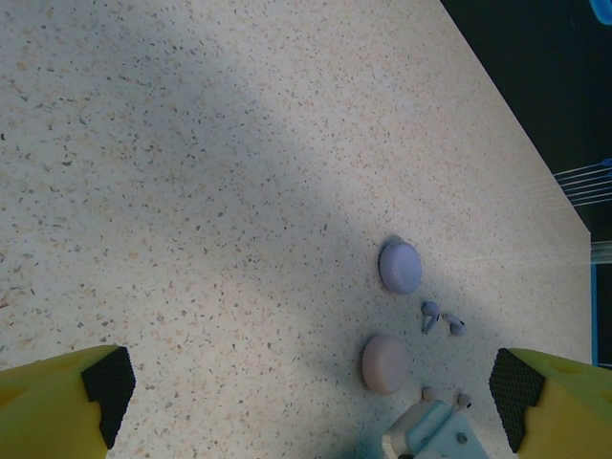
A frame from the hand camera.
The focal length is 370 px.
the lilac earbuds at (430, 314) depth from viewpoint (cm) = 38
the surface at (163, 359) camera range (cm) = 21
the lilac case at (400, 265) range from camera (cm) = 34
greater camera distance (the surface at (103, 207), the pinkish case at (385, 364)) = pinkish case at (385, 364)
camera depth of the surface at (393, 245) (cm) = 35
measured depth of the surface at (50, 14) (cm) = 20
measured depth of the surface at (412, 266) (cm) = 35
